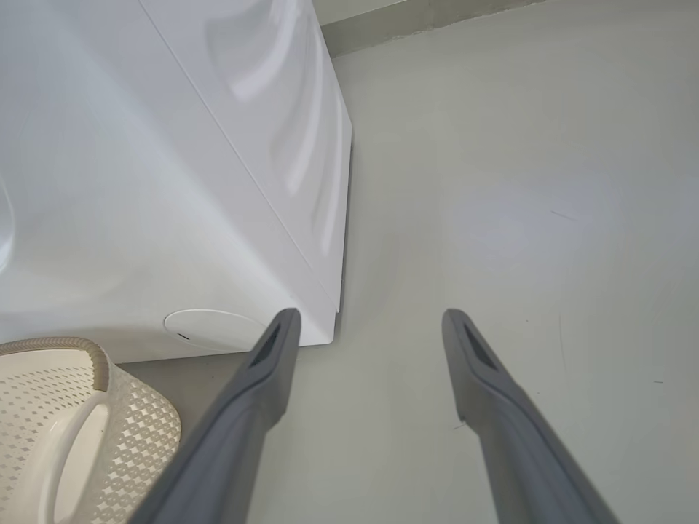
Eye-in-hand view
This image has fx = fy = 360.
the surface at x=601, y=391 z distance from camera (mm): 297
the surface at x=359, y=180 distance from the surface at x=170, y=370 (mm): 379
camera depth of the surface at x=357, y=98 (mm): 705
the surface at x=692, y=202–the surface at x=601, y=391 distance (mm): 244
extra depth of the surface at x=170, y=370 over the surface at x=692, y=202 (mm): 109
the surface at x=359, y=180 distance from viewpoint (mm): 559
depth to the surface at x=381, y=376 (mm): 375
